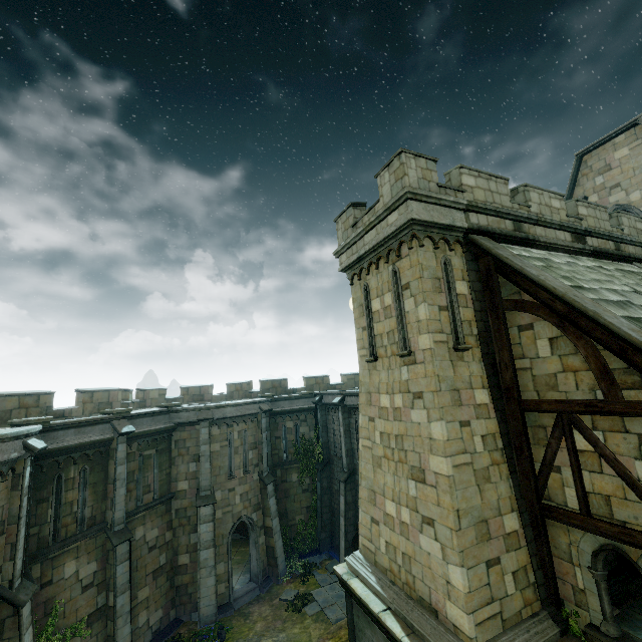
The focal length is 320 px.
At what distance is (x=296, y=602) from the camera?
16.9m

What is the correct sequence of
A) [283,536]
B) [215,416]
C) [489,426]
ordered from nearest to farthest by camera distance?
1. [489,426]
2. [215,416]
3. [283,536]

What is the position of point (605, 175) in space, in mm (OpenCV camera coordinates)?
(16584, -8511, 18719)

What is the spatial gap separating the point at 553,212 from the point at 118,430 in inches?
769

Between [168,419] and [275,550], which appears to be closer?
[168,419]

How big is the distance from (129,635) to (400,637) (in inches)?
510

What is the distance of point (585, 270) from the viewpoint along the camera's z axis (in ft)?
33.1

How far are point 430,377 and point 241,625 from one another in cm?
1674

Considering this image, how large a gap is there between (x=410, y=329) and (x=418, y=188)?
3824 millimetres

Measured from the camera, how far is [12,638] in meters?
9.48

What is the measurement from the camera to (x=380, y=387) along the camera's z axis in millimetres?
9812

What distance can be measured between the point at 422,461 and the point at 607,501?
141 inches

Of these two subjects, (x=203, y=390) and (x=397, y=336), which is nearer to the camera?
(x=397, y=336)

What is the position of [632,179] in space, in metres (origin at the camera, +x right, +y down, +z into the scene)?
(17.09, -7.79, 17.61)

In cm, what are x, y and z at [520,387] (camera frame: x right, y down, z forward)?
(505, 169, 815)

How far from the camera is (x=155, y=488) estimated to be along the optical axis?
16625mm

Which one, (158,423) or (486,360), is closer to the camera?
(486,360)

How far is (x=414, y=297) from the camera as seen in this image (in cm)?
851

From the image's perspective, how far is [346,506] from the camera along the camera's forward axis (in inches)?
746

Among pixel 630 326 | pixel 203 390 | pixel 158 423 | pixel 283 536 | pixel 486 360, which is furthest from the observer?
pixel 203 390

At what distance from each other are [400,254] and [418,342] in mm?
2554

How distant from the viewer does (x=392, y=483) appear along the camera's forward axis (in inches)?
352

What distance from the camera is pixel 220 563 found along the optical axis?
673 inches
